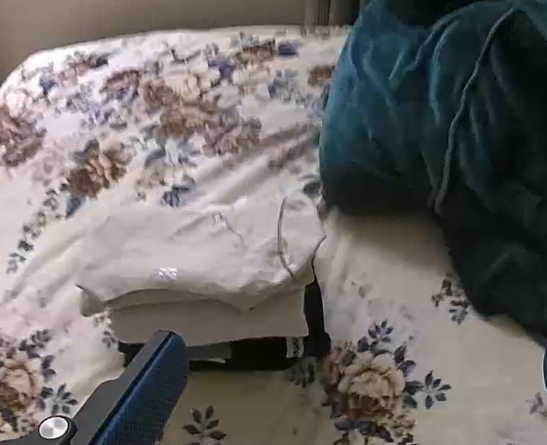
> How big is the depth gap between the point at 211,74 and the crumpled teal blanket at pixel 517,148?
Approximately 19.1 inches.
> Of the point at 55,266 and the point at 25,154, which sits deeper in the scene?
The point at 25,154.
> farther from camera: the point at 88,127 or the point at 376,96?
The point at 88,127.
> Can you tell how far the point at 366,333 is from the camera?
Approximately 27.4 inches.
